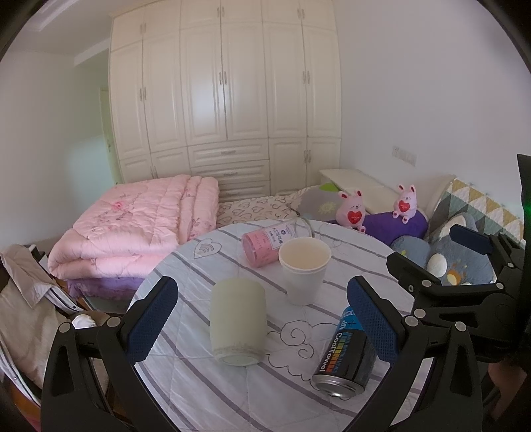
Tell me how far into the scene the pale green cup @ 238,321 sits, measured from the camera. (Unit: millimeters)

Looks like 210 millimeters.

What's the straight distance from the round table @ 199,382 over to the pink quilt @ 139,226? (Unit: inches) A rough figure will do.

I get 33 inches.

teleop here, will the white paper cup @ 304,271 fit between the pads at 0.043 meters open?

No.

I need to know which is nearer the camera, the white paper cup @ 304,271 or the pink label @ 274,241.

Should be the white paper cup.

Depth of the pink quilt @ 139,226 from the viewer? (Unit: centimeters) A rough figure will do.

It's about 84 centimeters away.

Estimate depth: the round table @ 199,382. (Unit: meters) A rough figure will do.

It's 0.18 meters away.

